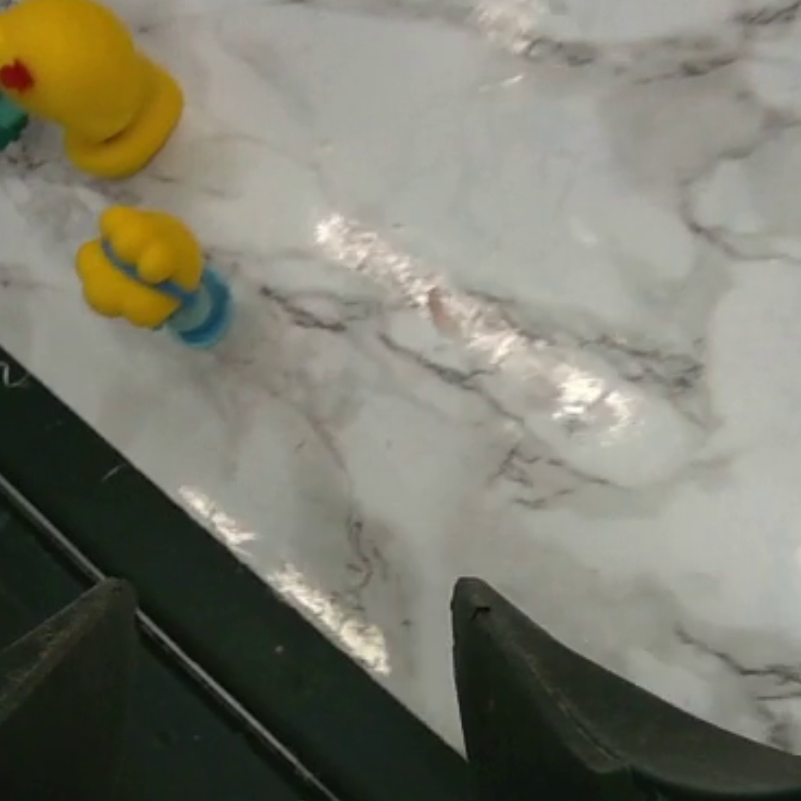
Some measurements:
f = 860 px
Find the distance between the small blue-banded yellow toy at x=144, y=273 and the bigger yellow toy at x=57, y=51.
2.8 inches
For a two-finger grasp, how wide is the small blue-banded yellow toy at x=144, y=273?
1.2 inches
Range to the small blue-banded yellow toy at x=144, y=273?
8.4 inches
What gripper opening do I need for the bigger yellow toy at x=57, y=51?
1.3 inches
